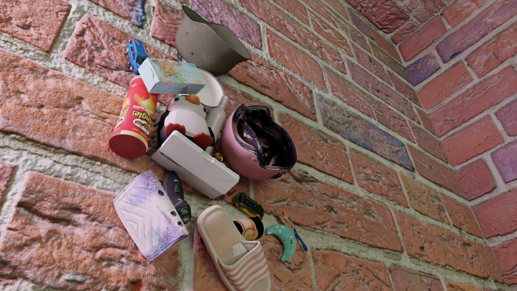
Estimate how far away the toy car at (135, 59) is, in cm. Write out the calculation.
Endpoints: (132, 39), (139, 74)
Real size ≈ 10.1 cm
Size in the image = √((139 - 132)² + (74 - 39)²) = 36 px
Focal length ≈ 370 px
Depth = focal length × real size / size in the image = 370 × 10.1 / 36 = 103.8 cm
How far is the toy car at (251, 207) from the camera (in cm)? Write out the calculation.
Endpoints: (235, 196), (263, 216)
Real size ≈ 9.8 cm
Size in the image = √((263 - 235)² + (216 - 196)²) = 34 px
Depth = focal length × real size / size in the image = 370 × 9.8 / 34 = 106.6 cm
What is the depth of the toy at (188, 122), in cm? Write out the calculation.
Endpoints: (157, 134), (214, 134)
Real size ≈ 15.0 cm
Size in the image = 214 - 157 = 57 px
Depth = focal length × real size / size in the image = 370 × 15.0 / 57 = 97.4 cm
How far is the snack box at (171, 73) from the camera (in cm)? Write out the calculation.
Endpoints: (139, 74), (205, 82)
Real size ≈ 17.4 cm
Size in the image = √((205 - 139)² + (82 - 74)²) = 66 px
Depth = focal length × real size / size in the image = 370 × 17.4 / 66 = 97.5 cm
